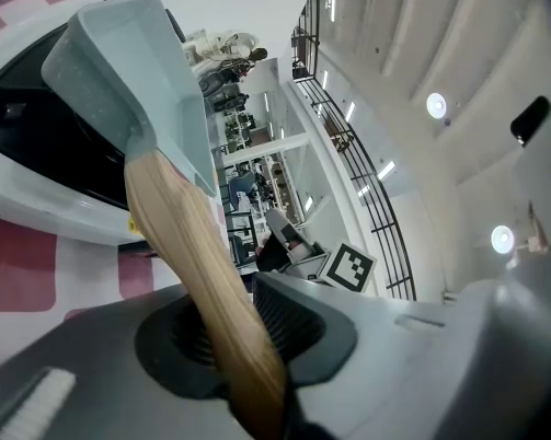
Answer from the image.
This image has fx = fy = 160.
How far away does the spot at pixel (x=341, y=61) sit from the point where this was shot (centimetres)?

around 511.3cm

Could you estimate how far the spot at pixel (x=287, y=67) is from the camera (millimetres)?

around 3966mm

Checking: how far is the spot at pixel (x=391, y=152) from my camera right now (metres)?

around 5.358m

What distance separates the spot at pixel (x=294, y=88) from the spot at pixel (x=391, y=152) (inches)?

around 164.5in

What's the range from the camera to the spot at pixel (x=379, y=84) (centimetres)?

around 455.4cm

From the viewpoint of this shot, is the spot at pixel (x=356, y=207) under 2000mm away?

nope

